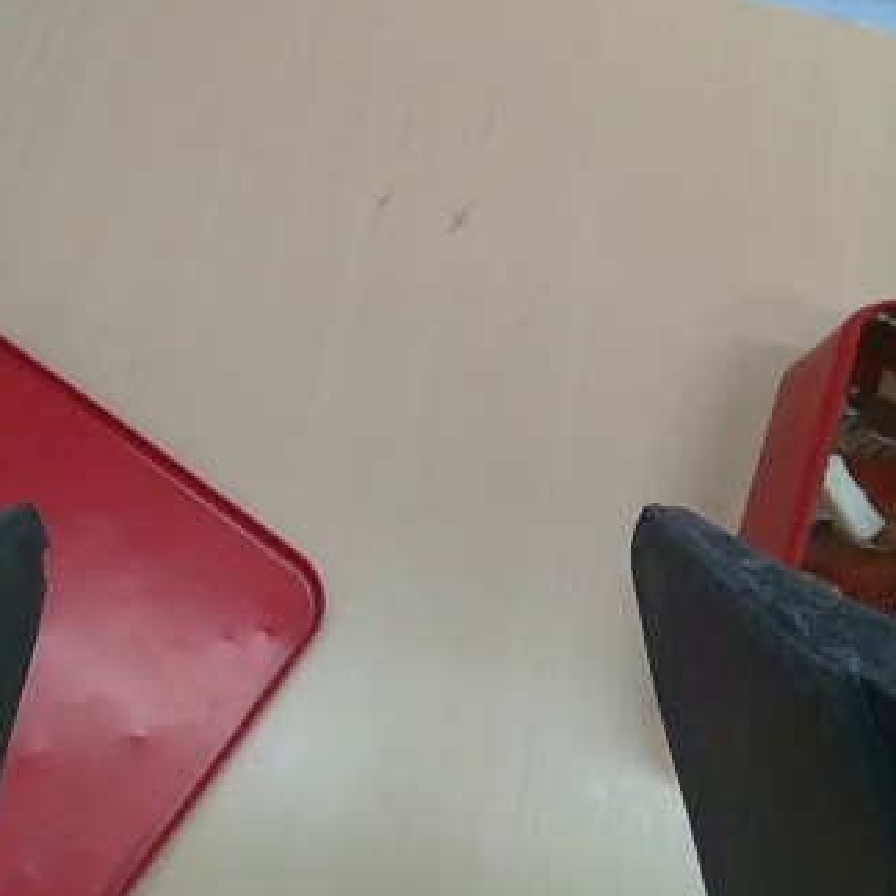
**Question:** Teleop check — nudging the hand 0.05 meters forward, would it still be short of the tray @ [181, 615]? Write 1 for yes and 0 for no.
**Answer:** 1

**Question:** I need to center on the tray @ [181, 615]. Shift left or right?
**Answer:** Left

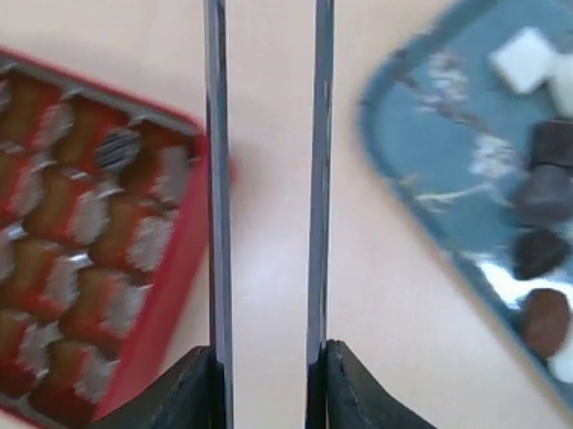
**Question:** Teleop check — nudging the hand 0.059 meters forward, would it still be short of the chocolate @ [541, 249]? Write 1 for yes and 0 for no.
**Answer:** 1

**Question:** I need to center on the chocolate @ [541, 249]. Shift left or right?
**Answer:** Right

